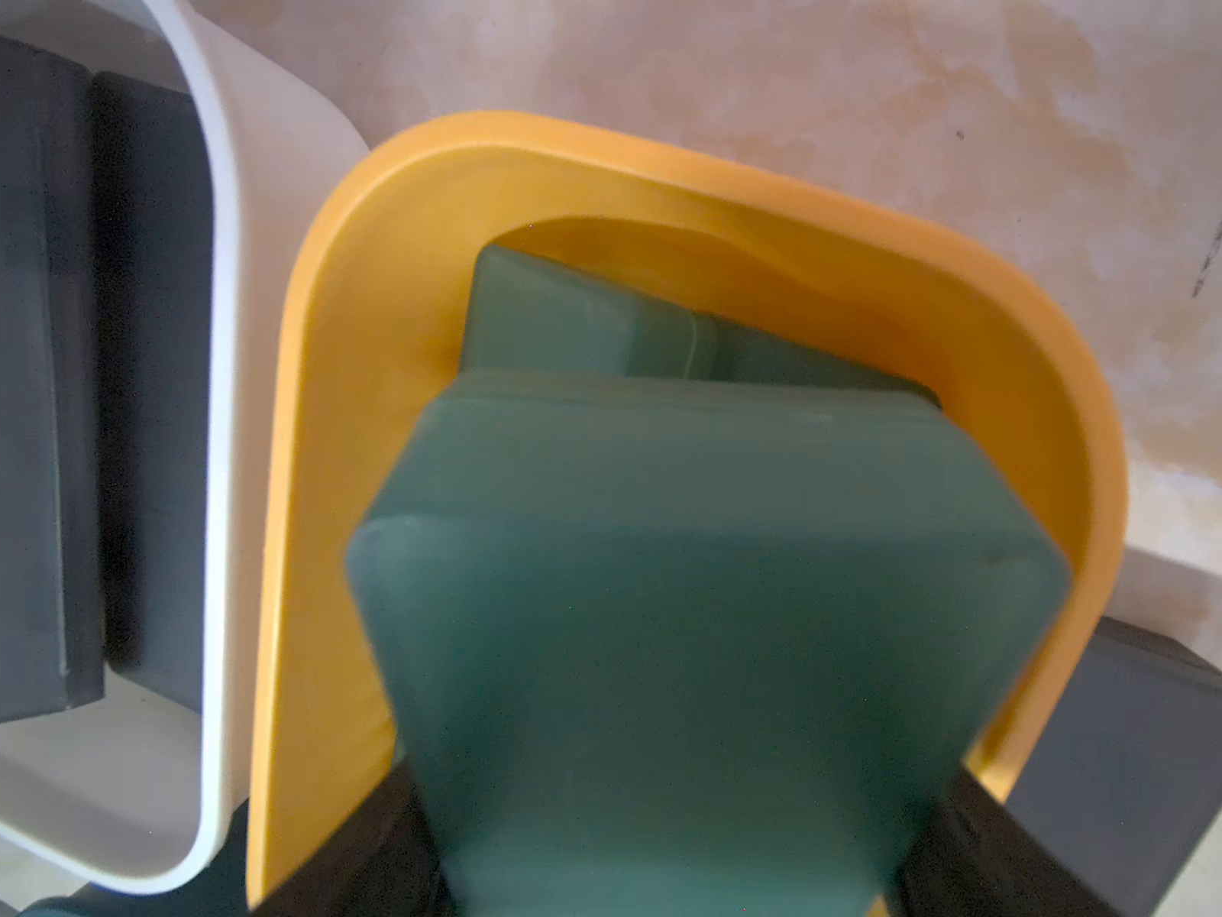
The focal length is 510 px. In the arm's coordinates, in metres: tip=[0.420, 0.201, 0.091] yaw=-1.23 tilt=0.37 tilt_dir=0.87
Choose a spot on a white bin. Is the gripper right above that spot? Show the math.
White bin: at (113, 785)
Spot straight below the gripper: (714, 575)
Error right in the image: about -0.212 m
Error up in the image: about -0.075 m
Image right, in the arm's axes = (cos(yaw), sin(yaw)) = (cos(-1.23), sin(-1.23)) = (0.334, -0.942)
Image up, in the arm's axes = (-sin(yaw), cos(yaw)) = (0.942, 0.334)
Move = error right * image right + error up * image up = -0.212 * (0.334, -0.942) + (-0.075) * (0.942, 0.334) = (-0.141, 0.175) m
New position = tip + move = (0.420, 0.201) + (-0.141, 0.175) = (0.279, 0.376) m
Length of the move = sqrt((-0.141)^2 + 0.175^2) = 0.225 m
Lined up (within 0.02 m)? 0.225 >= 0.02, so no
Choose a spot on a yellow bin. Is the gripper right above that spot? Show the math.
Yellow bin: at (413, 215)
Spot straight below the gripper: (714, 575)
Error right in the image: about -0.060 m
Error up in the image: about 0.094 m
Image right, in the arm's axes = (cos(yaw), sin(yaw)) = (cos(-1.23), sin(-1.23)) = (0.334, -0.942)
Image up, in the arm's axes = (-sin(yaw), cos(yaw)) = (0.942, 0.334)
Move = error right * image right + error up * image up = -0.060 * (0.334, -0.942) + 0.094 * (0.942, 0.334) = (0.069, 0.088) m
New position = tip + move = (0.420, 0.201) + (0.069, 0.088) = (0.489, 0.289) m
Length of the move = sqrt(0.069^2 + 0.088^2) = 0.112 m
Lined up (within 0.02 m)? 0.112 >= 0.02, so no
